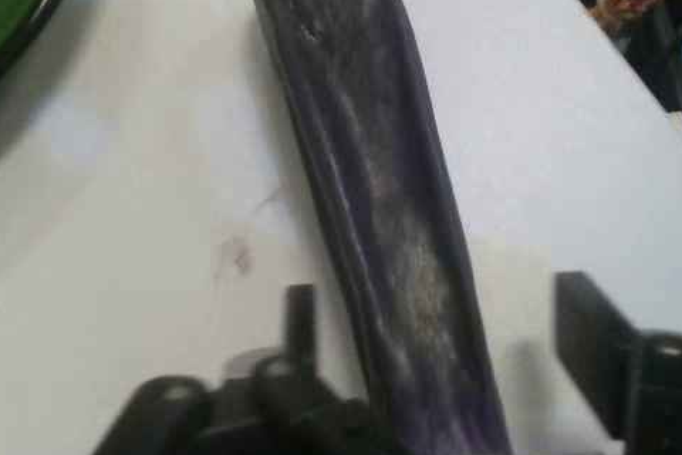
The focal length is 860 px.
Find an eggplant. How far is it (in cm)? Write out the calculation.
Position in the image: (330, 9)
Opposite edges: (320, 214), (448, 176)
Size in the image = sqrt((448 - 320)^2 + (214 - 176)^2) = 134 px
Actual size ≈ 3.3 cm
Depth = focal length * actual size / size in the image = 860 * 3.3 / 134 = 21.2 cm
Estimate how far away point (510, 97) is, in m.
0.252
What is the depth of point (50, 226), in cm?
24.5
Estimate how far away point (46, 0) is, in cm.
23.3
